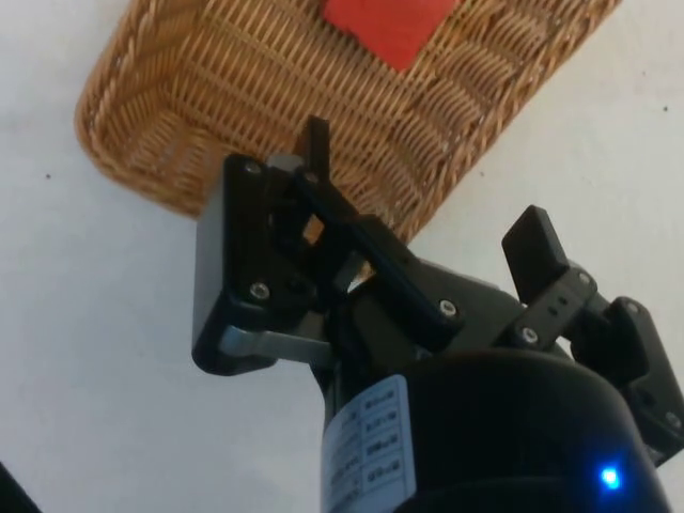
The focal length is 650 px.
Query: How much distance separates the camera from the cube at (387, 28)?
a. 299mm b. 207mm
Result: a
Query: Depth reading at the basket at (183, 139)?
a. 266mm b. 376mm c. 533mm
Result: b
Query: Compute the depth of the spot at pixel (153, 226) in camera coordinates.
a. 224mm b. 441mm
Result: b
Query: what's the real distance the cube at (387, 28) to the basket at (183, 139)
a. 141mm b. 421mm c. 244mm
Result: a
Query: distance the spot at pixel (167, 24) and the spot at pixel (521, 79)
a. 112mm b. 177mm
Result: b
Query: Relative to the camera, is the spot at pixel (43, 89) farther off than the spot at pixel (22, 378)?
a. No b. Yes
Result: a
Query: Q: distance between the spot at pixel (176, 414) and the spot at pixel (153, 226)?
a. 99mm b. 185mm c. 53mm d. 28mm
Result: b
Query: distance camera the spot at pixel (422, 186)
a. 1530mm b. 755mm c. 184mm d. 373mm
Result: d
